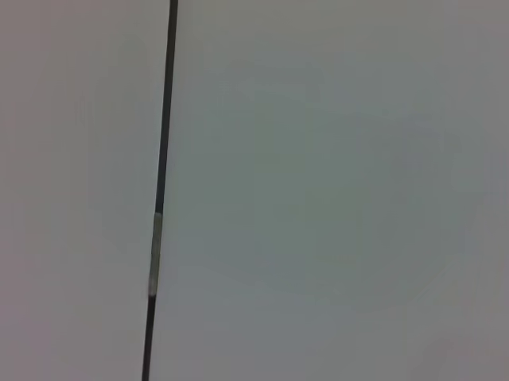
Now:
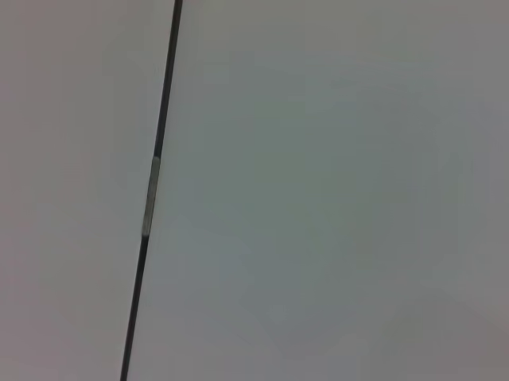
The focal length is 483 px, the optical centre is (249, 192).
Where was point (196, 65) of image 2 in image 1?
[193, 114]
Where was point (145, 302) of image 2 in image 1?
[157, 363]
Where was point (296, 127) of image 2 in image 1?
[301, 169]
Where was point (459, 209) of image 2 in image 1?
[475, 241]
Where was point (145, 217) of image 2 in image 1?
[151, 274]
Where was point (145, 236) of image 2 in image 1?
[152, 296]
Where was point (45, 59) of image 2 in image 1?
[36, 121]
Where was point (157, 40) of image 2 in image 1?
[151, 91]
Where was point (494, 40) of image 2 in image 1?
[498, 65]
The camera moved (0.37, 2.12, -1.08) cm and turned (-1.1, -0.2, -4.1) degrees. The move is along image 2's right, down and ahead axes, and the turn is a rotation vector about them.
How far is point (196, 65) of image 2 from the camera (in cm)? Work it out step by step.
Same point in image 1: (193, 114)
Lens distortion: small
Without the rotation = (193, 114) rotated by (1.1, 0.2, 4.1) degrees = (201, 101)
Parallax in y = 101 - 65 = 36 px
Pixels from centre = 101 - 192 = -91 px
Depth = (focal length * move down - pixels from centre * move ahead) / parallax = (483 * 2.12 - (-91) * (-1.08)) / 36 = (1023.96 - 98.28) / 36 = 925.68 / 36 = 25.7 cm
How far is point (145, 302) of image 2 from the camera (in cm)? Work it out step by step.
Same point in image 1: (157, 363)
Lens distortion: small
Without the rotation = (157, 363) rotated by (1.1, 0.2, 4.1) degrees = (148, 346)
Parallax in y = 346 - 302 = 44 px
Pixels from centre = 346 - 192 = 154 px
Depth = (focal length * move down - pixels from centre * move ahead) / parallax = (483 * 2.12 - 154 * (-1.08)) / 44 = (1023.96 - (-166.32)) / 44 = 1190.28 / 44 = 27.1 cm
